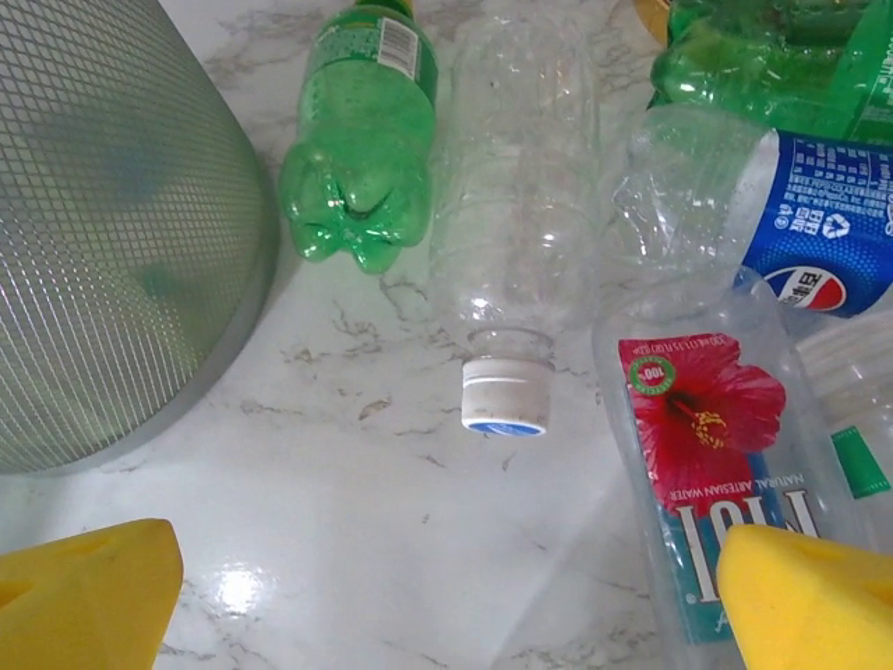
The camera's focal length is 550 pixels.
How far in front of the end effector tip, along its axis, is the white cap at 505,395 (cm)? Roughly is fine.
8 cm
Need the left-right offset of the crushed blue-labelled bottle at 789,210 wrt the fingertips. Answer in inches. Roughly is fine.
4 in to the right
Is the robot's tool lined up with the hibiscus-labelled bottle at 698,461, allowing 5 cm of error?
no
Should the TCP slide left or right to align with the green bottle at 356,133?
left
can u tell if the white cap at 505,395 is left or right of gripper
right
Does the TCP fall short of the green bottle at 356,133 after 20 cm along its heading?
no
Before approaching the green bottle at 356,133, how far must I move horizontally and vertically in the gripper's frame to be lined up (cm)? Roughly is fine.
4 cm to the left / 6 cm up
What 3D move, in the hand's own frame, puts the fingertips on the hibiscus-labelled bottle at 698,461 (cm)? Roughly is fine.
7 cm to the right / 2 cm down / 5 cm forward
